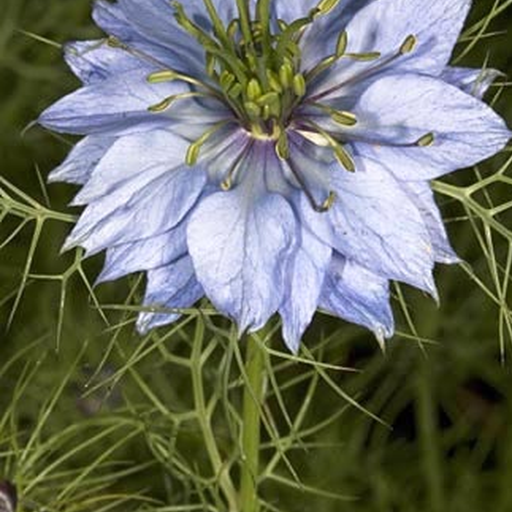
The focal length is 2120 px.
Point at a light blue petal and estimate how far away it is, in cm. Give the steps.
Pixel: (130, 108)
Opposite edges: (40, 114), (224, 108)
Span in the image = sqrt((224 - 40)^2 + (114 - 108)^2) = 184 px
True span: about 1.8 cm
Distance = focal length * true span / span in the image = 2120 * 1.8 / 184 = 20.7 cm
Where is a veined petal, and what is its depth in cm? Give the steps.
Pixel: (422, 118)
Opposite edges: (357, 118), (509, 137)
Span in the image = sqrt((509 - 357)^2 + (137 - 118)^2) = 153 px
True span: about 1.4 cm
Distance = focal length * true span / span in the image = 2120 * 1.4 / 153 = 19.4 cm
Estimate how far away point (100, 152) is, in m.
0.207
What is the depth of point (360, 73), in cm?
20.6
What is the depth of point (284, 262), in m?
0.198
